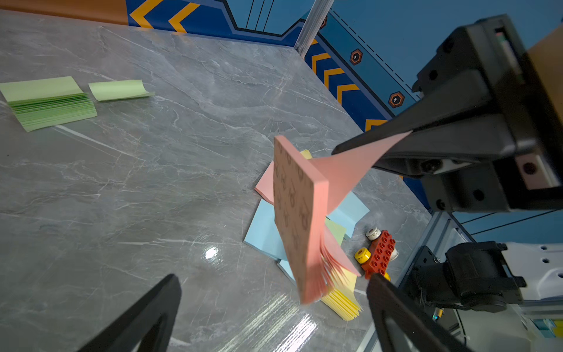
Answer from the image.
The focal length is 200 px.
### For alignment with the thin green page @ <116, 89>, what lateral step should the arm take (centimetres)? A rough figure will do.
Maybe 26 cm left.

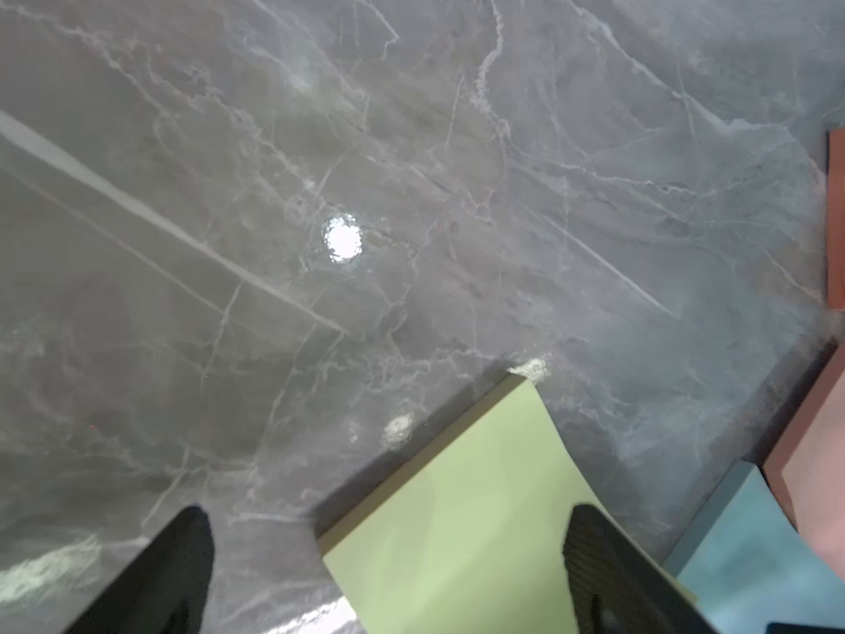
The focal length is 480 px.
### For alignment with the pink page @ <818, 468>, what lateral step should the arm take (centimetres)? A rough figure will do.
Maybe 17 cm right.

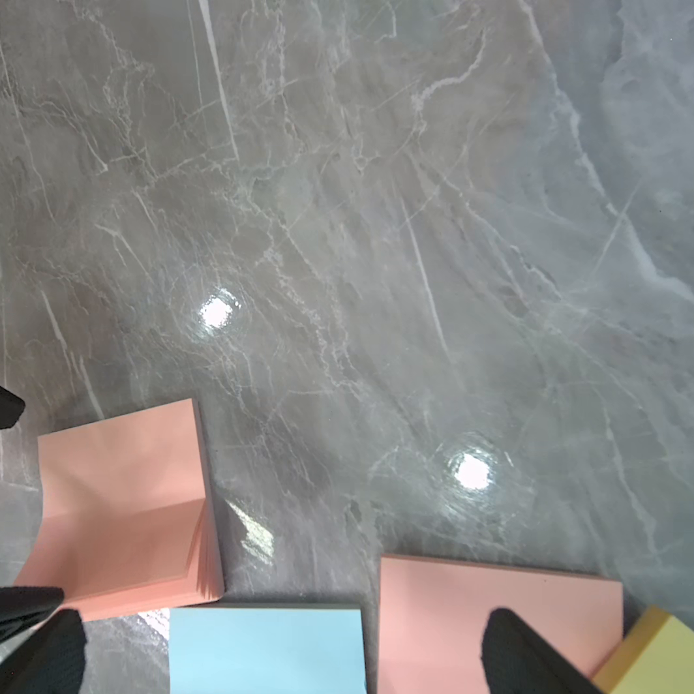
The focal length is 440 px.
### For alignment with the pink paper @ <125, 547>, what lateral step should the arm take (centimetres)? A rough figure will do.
Maybe 6 cm left.

